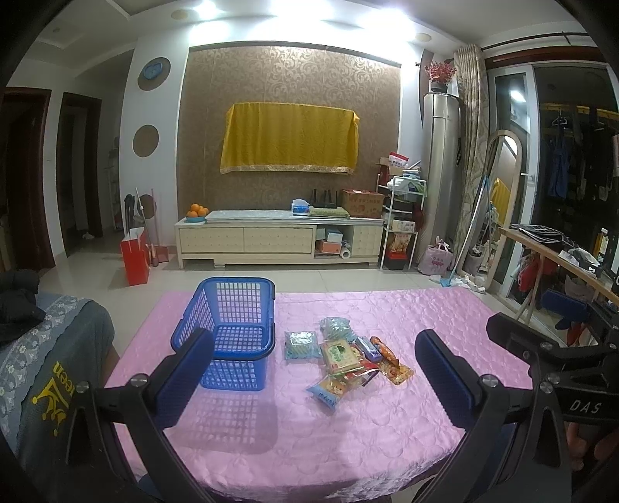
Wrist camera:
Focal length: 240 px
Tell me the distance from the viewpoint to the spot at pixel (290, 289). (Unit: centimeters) 158 centimeters
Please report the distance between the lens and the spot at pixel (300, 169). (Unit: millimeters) 1846 millimeters
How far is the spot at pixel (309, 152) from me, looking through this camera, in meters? 1.81 meters
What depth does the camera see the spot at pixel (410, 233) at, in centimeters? 188 centimeters
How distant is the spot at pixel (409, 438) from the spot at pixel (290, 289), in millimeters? 1330 millimeters
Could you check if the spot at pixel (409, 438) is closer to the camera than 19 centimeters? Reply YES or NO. NO
